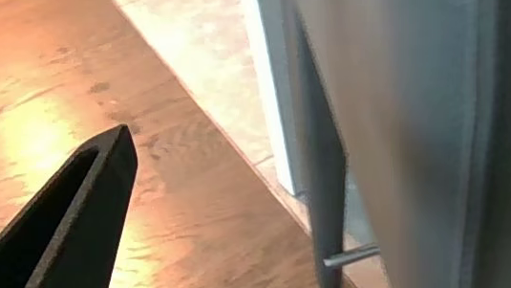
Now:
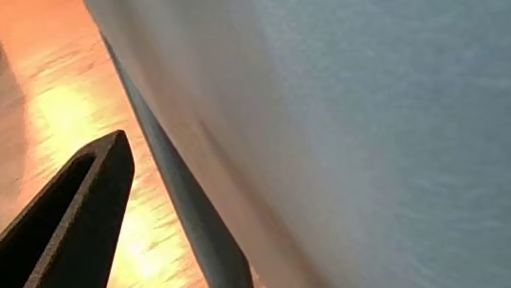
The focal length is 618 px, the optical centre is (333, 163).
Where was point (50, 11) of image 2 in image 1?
out of view
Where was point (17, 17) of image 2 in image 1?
out of view
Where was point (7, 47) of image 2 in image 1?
out of view
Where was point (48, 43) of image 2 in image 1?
out of view
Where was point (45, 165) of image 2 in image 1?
out of view
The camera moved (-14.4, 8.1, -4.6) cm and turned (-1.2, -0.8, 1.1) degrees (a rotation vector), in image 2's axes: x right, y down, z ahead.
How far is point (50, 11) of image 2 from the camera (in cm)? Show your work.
In image 1: out of view, so can't triangulate
Estimated depth ≈ 134.9 cm
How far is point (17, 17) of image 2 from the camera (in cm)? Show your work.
In image 1: out of view, so can't triangulate
Estimated depth ≈ 135.3 cm
